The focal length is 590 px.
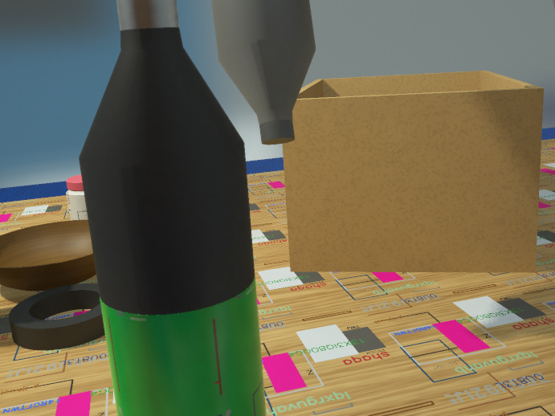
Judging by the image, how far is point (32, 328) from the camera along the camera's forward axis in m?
0.598

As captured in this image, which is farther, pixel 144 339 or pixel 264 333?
pixel 264 333

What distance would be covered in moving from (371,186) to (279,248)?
19.7cm

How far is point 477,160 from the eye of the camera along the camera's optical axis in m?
0.681

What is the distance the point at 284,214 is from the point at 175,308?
2.392ft

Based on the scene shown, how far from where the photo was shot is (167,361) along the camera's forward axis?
306mm

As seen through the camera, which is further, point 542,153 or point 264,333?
point 542,153

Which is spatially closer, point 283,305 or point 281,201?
point 283,305

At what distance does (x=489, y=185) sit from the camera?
686 mm

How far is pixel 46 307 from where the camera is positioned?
0.675 metres

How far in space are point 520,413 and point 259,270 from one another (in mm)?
394

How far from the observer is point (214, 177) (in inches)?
11.52

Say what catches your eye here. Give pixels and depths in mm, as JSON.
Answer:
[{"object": "bowl", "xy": [41, 252], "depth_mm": 850}, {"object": "bottle", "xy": [263, 33], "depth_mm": 483}]

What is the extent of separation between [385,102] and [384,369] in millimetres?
312

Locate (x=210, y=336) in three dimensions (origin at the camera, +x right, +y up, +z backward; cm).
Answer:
(-3.5, -6.7, -30.8)

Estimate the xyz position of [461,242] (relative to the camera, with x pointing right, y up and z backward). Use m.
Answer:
(0.224, -0.041, -0.711)

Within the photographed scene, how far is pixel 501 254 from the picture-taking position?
706 millimetres

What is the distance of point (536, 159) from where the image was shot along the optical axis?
66.9 centimetres
